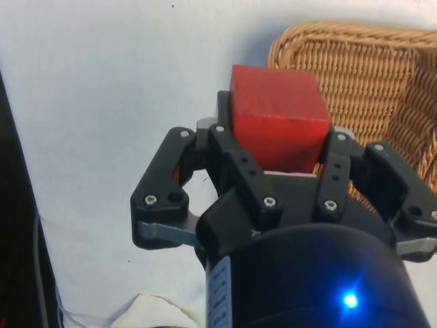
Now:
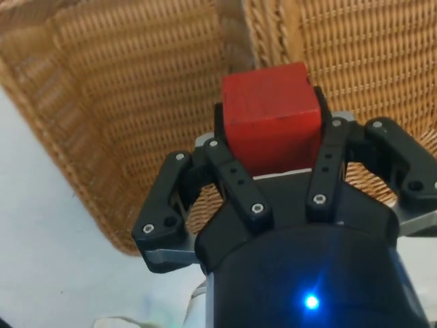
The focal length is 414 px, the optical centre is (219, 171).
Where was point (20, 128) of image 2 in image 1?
[206, 115]
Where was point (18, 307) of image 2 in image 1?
[78, 266]
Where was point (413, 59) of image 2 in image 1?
out of view
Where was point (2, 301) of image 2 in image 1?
[69, 256]
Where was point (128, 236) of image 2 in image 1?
hidden
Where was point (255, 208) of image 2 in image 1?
moved
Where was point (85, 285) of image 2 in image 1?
[154, 260]
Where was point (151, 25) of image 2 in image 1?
[361, 74]
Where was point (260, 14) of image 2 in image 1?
out of view
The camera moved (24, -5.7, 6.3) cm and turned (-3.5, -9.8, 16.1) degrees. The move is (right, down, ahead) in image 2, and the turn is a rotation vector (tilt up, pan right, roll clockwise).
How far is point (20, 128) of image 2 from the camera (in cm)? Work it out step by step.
Match in image 1: (206, 115)
Lens distortion: small
Corrected for the turn = (206, 115) rotated by (3.5, 9.8, -16.1) degrees = (258, 85)
Parallax in x = 258 − 20 = 238 px
Pixels from centre = 258 − 219 = 39 px
Depth = (focal length × move right − pixels from centre × move ahead) ÷ parallax = (414 × 24 − 39 × 6.3) ÷ 238 = (9936 − 245.7) ÷ 238 = 9690.3 ÷ 238 = 40.7 cm
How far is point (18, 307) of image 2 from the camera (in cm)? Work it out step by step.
Match in image 1: (78, 266)
Lens distortion: small
Corrected for the turn = (78, 266) rotated by (3.5, 9.8, -16.1) degrees = (180, 261)
Parallax in x = 180 − 18 = 162 px
Pixels from centre = 180 − 219 = -39 px
Depth = (focal length × move right − pixels from centre × move ahead) ÷ parallax = (414 × 24 − (-39) × 6.3) ÷ 162 = (9936 − (-245.7)) ÷ 162 = 10181.7 ÷ 162 = 62.9 cm
